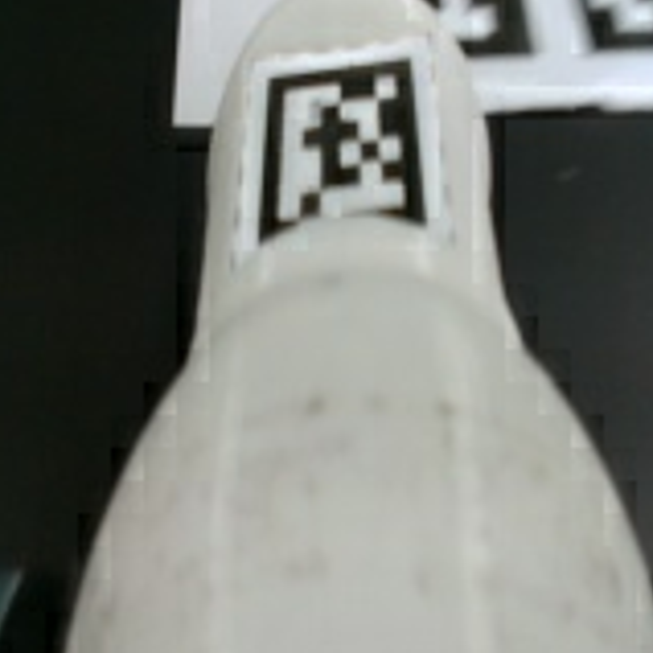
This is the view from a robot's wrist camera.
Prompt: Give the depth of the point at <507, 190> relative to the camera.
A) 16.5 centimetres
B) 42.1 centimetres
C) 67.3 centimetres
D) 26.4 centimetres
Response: A

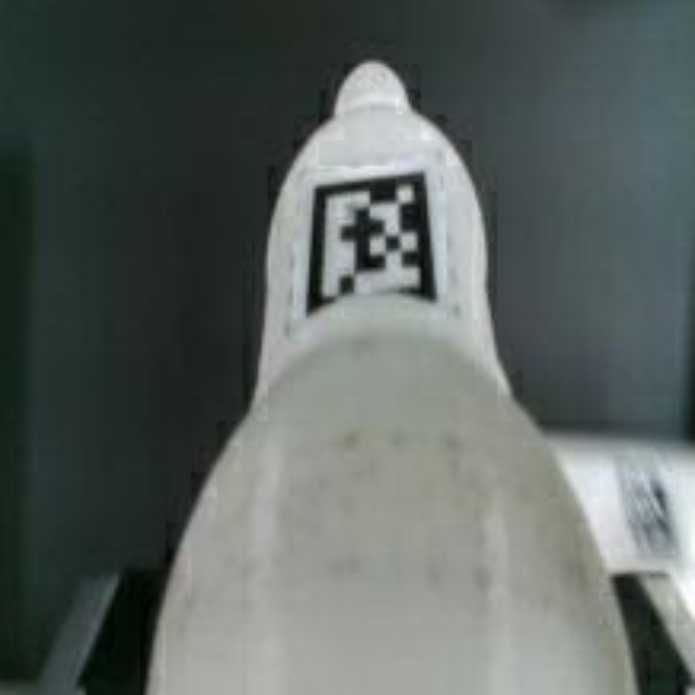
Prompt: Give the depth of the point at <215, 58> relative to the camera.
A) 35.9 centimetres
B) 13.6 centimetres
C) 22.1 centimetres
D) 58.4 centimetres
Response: C

